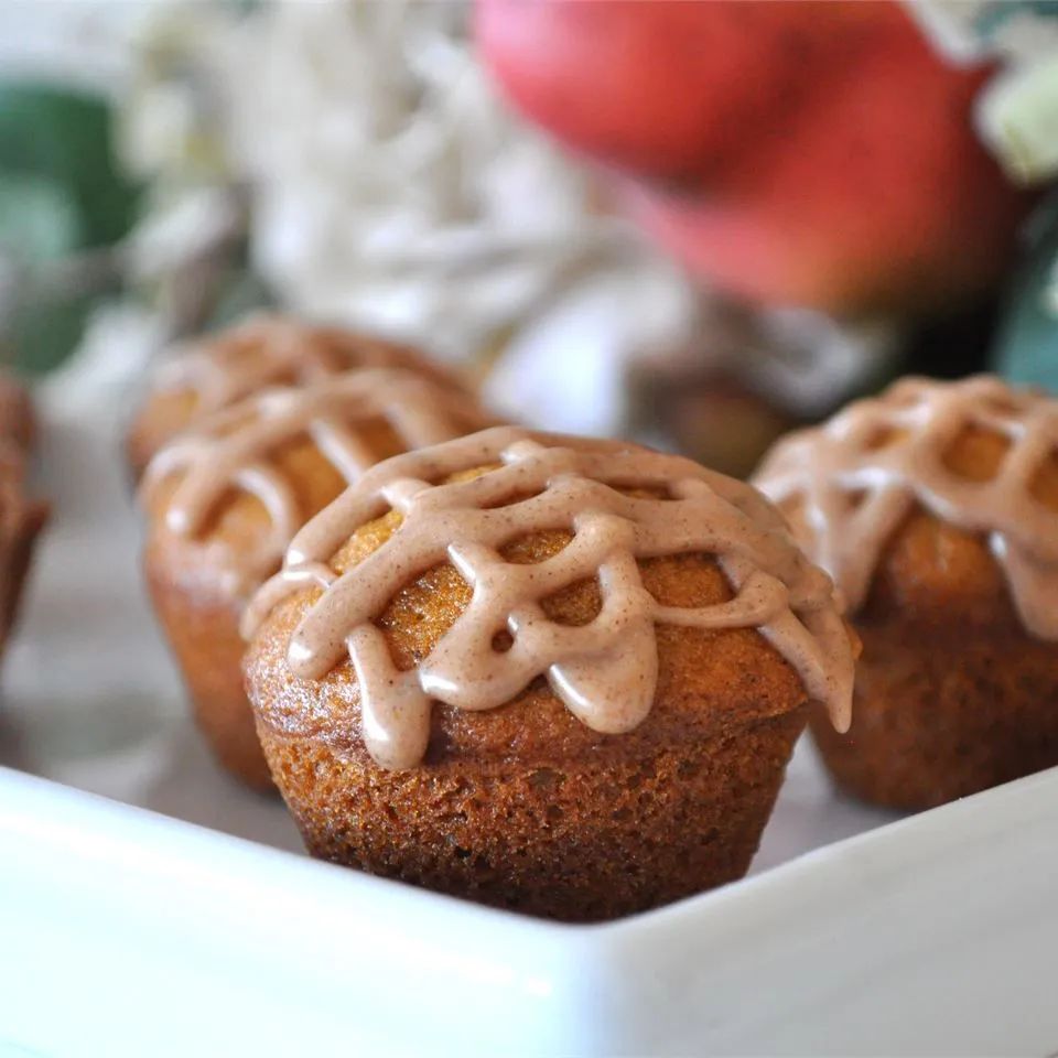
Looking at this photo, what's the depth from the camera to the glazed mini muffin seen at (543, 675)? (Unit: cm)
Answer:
18.4
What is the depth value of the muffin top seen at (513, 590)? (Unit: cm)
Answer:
18.5
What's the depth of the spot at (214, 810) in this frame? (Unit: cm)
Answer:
23.8
